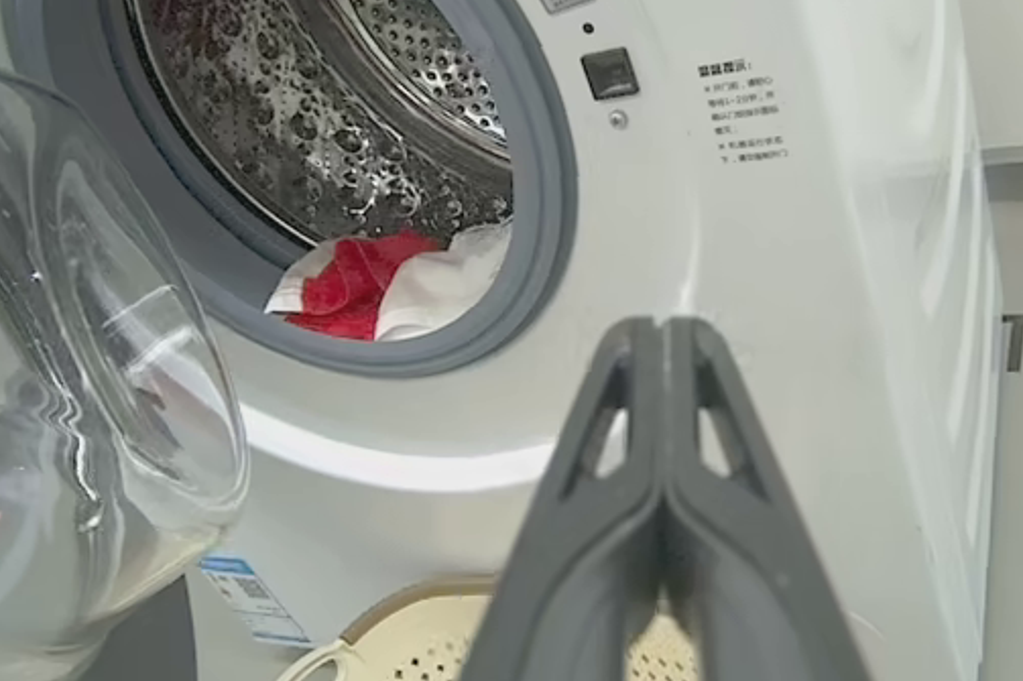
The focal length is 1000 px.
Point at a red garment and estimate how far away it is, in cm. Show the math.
Position in the image: (340, 295)
Edges: (323, 332), (391, 236)
Span in the image = √((391 − 323)² + (332 − 236)²) = 118 px
True span ≈ 7.4 cm
Depth = focal length × true span ÷ span in the image = 1000 × 7.4 ÷ 118 = 62.7 cm
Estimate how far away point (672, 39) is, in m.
0.40
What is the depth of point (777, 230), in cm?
43.4
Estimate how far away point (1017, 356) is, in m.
0.88
